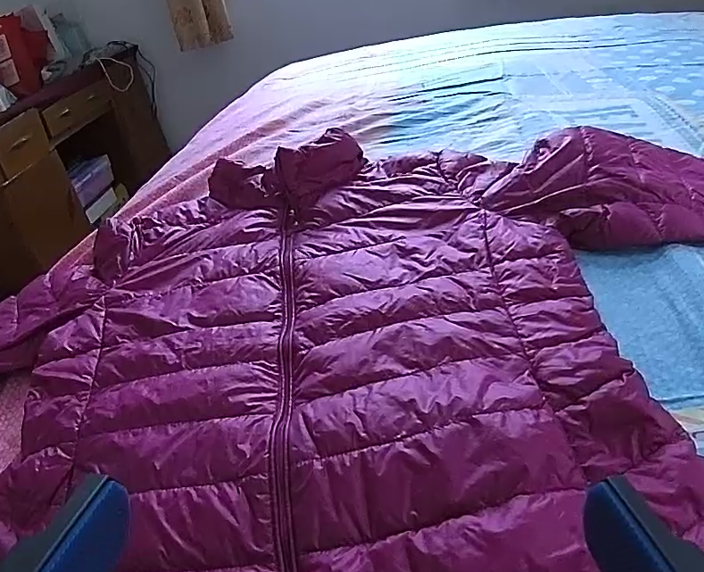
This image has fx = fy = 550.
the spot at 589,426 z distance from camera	24 cm
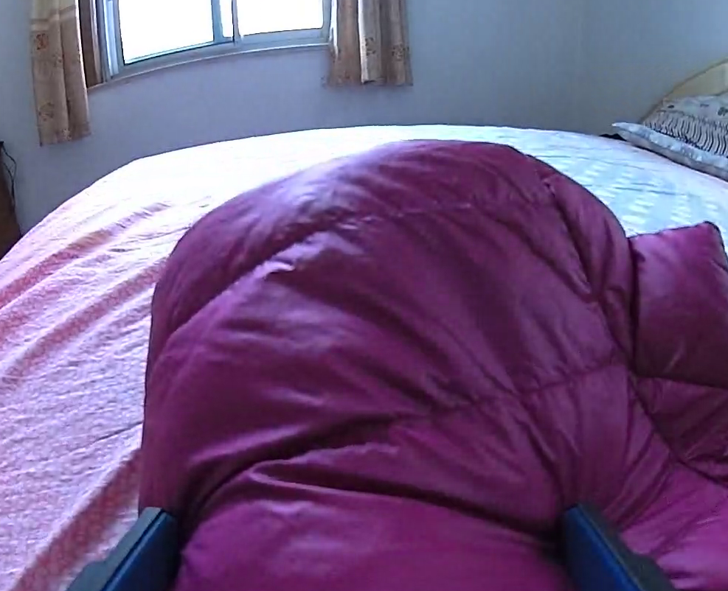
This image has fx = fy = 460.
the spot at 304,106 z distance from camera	188 cm
